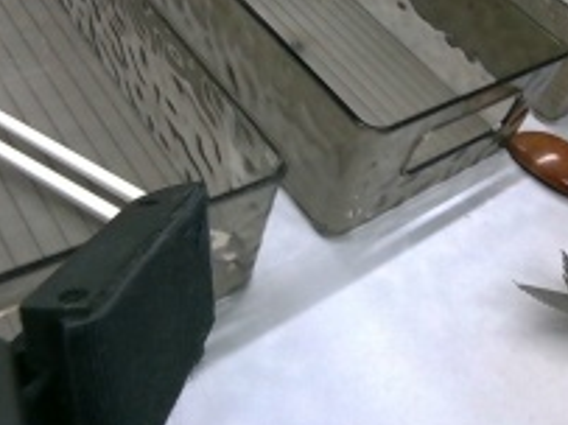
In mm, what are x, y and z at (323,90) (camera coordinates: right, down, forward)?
(17, -50, 247)

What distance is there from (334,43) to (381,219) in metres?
0.142

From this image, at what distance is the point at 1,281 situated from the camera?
17.4 cm

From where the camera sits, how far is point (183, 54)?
25.3 cm

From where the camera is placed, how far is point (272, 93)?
0.282 meters

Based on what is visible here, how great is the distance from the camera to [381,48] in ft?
1.300

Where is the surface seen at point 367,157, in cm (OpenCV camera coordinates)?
(3.5, -2.3, 24.8)

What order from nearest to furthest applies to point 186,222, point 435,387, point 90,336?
point 90,336 < point 186,222 < point 435,387

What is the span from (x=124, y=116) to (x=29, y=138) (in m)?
0.048

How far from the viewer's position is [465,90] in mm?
373

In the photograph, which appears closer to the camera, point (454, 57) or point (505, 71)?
point (505, 71)

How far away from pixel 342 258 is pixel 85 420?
0.225 meters

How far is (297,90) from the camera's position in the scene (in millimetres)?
262

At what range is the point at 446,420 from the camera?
0.249m

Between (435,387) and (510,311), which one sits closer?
(435,387)

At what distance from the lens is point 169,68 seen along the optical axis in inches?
10.63

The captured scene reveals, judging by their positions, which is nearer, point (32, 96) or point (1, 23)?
point (32, 96)

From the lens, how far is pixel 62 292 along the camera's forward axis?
7.2 centimetres

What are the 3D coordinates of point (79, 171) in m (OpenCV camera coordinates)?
(-0.087, -0.018, 0.282)

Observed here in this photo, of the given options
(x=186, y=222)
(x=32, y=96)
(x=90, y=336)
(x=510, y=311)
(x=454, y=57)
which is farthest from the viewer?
(x=454, y=57)

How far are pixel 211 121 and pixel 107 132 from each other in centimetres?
7.9

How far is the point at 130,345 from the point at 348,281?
214 millimetres

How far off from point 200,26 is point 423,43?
0.154 metres
